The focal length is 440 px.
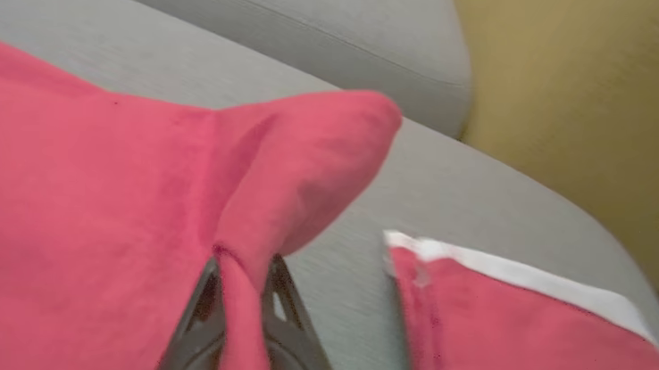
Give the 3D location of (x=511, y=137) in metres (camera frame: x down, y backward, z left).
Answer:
(-0.048, -0.520, -0.189)

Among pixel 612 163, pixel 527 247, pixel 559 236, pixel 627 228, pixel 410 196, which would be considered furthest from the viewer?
pixel 627 228

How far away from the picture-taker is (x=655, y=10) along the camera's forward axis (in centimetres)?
42.3

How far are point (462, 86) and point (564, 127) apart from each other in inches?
5.38

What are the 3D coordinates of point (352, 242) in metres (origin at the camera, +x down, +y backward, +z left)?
(0.031, -0.244, -0.012)

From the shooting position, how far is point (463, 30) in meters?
0.700

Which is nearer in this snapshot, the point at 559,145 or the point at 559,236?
the point at 559,236

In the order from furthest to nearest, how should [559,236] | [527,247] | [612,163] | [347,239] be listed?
[612,163]
[559,236]
[527,247]
[347,239]

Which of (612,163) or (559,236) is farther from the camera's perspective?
(612,163)

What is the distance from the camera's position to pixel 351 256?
0.237m

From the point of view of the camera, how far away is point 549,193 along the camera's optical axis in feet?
1.446

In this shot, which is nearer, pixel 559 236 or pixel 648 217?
pixel 559 236

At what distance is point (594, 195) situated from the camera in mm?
511

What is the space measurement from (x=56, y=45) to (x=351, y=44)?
32.9 cm

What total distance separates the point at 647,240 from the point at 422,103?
0.288 meters

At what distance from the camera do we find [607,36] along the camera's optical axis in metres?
0.450

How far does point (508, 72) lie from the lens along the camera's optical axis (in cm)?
54.6

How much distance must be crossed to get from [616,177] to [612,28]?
14.4cm

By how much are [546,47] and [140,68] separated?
41.8cm

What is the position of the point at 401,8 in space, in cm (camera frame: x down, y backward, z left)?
(-21.4, -58.5, -8.3)

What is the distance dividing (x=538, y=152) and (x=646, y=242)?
0.175m

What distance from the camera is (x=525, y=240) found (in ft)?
1.117

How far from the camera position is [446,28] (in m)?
0.641
